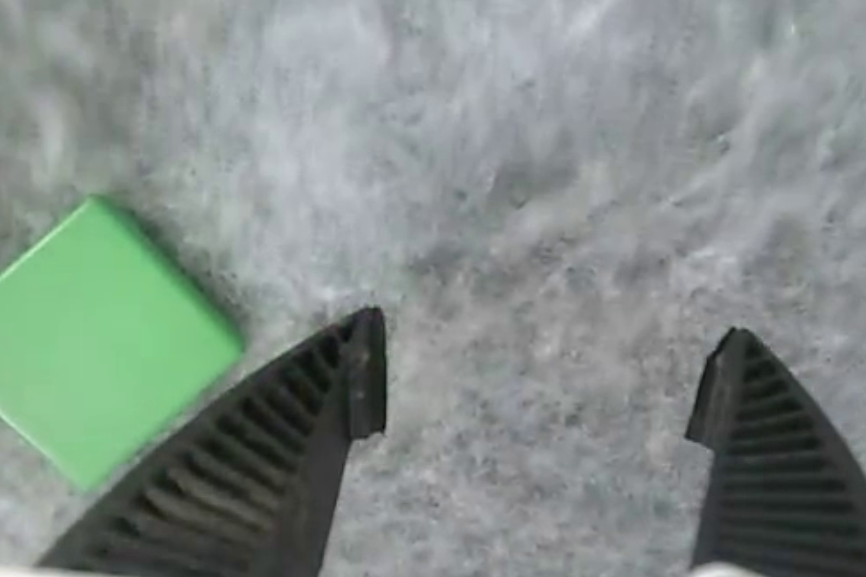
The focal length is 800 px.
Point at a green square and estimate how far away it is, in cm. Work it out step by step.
Position in the image: (91, 342)
Opposite edges: (5, 420), (171, 263)
Size in the image = √((171 - 5)² + (420 - 263)²) = 228 px
Actual size ≈ 3.6 cm
Depth = focal length · actual size / size in the image = 800 · 3.6 / 228 = 12.6 cm
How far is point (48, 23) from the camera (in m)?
0.129
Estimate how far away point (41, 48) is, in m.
0.130
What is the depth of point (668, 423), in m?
0.149
